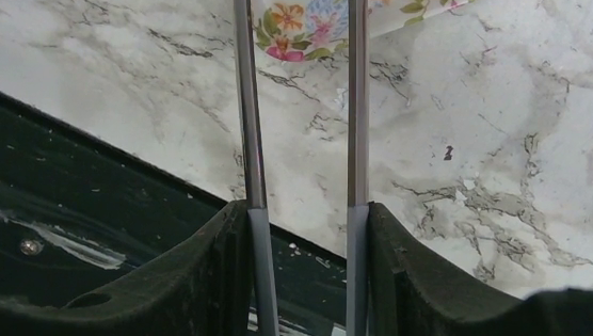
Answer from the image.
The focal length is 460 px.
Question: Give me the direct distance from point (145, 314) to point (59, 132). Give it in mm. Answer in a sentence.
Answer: The distance from point (145, 314) to point (59, 132) is 211 mm.

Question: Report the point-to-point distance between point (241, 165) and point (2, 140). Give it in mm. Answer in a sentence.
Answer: The estimated distance from point (2, 140) to point (241, 165) is 123 mm.

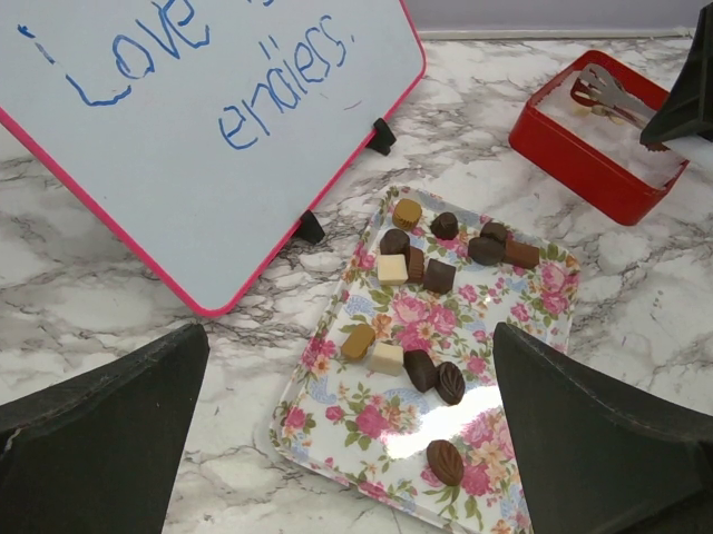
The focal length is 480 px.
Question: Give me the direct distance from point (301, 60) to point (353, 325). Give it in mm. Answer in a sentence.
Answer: The distance from point (301, 60) to point (353, 325) is 249 mm.

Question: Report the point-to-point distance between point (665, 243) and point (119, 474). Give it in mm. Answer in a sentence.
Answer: The estimated distance from point (119, 474) to point (665, 243) is 599 mm.

